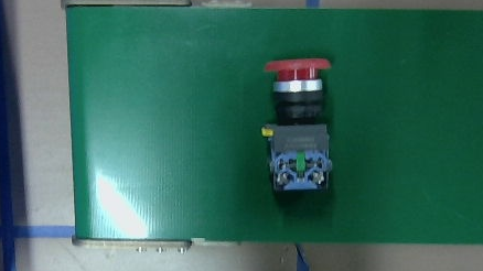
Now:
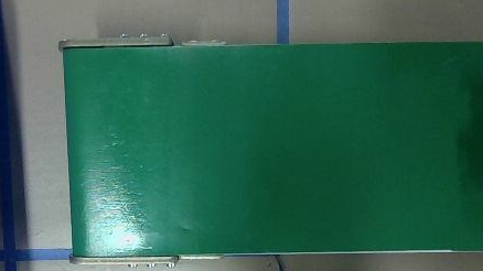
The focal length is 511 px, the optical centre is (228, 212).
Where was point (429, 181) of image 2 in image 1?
[470, 166]
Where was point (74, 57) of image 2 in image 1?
[78, 17]
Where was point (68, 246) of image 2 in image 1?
[71, 224]
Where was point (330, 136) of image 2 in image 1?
[363, 113]
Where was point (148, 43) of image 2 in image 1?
[163, 2]
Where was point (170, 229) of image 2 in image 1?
[181, 211]
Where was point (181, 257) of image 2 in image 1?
[193, 242]
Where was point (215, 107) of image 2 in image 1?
[236, 77]
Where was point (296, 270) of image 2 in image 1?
[315, 255]
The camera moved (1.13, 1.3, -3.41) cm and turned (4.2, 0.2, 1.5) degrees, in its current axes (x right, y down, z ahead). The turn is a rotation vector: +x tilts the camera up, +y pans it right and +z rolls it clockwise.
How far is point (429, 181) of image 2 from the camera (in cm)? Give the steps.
Same point in image 1: (470, 166)
Lens distortion: small
Without the rotation = (470, 166) rotated by (-4.2, -0.2, -1.5) degrees = (466, 197)
Disparity in x = 466 - 429 = 37 px
Pixels from centre = 466 - 228 = 238 px
Depth = (focal length * move right - pixels from centre * move ahead) / disparity = (511 * 1.13 - 238 * (-3.41)) / 37 = (577.43 - (-811.58)) / 37 = 1389.01 / 37 = 37.5 cm
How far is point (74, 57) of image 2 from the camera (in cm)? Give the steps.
Same point in image 1: (78, 17)
Lens distortion: small
Without the rotation = (78, 17) rotated by (-4.2, -0.2, -1.5) degrees = (75, 63)
Disparity in y = 63 - 57 = 6 px, too small to triangulate
Depth ≈ 36.0 cm
